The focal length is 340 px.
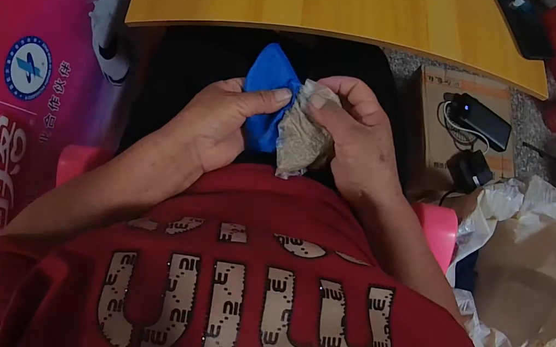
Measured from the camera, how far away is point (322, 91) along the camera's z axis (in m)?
0.282

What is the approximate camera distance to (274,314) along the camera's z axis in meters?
0.160

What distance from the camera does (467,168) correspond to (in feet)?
2.135

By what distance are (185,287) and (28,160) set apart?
1.275 feet

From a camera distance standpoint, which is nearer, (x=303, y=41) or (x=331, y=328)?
(x=331, y=328)

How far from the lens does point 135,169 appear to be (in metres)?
0.254

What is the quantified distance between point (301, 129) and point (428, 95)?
1.841ft

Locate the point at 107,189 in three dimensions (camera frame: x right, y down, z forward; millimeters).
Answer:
(-137, 12, 248)

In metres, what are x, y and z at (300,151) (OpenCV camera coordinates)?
(0.019, -0.019, 0.294)

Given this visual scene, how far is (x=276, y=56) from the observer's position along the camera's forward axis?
28.6 centimetres

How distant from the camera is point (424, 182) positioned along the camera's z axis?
27.86 inches

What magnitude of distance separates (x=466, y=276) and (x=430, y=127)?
0.395 m

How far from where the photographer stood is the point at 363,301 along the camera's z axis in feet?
0.580

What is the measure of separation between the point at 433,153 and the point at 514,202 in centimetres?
26.3

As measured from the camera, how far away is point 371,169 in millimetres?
263

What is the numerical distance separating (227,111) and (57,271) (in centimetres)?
17.8

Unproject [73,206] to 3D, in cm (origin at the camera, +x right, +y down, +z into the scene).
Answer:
(-16.5, 2.5, 23.7)

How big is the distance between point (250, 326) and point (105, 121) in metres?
0.545

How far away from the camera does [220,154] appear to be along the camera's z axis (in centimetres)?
29.0
